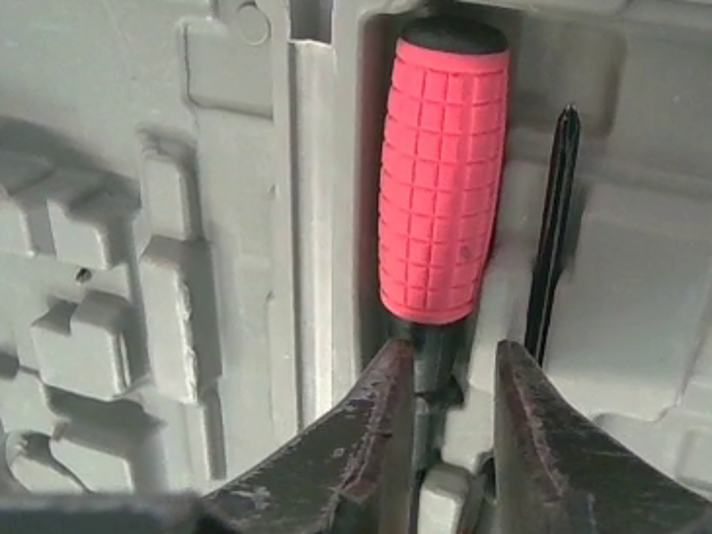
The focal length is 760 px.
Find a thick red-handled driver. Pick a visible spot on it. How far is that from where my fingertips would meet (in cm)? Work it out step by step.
Where the fingertips would meet: pixel (452, 354), depth ≈ 14.9 cm
Thick red-handled driver: pixel (445, 127), depth ≈ 13.0 cm
Ahead = object depth − fingertip depth = 13.0 − 14.9 = -1.9 cm
Right of the fingertips ≈ -0.1 cm
Down from the fingertips ≈ -4.1 cm
Total distance = √(ahead² + right² + down²) = √((-1.9)² + (-0.1)² + (-4.1)²) = 4.5 cm
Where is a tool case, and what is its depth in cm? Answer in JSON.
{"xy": [108, 131], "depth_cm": 17.5}
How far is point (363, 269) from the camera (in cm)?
15.6
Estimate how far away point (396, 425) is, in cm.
10.7
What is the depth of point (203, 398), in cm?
20.2
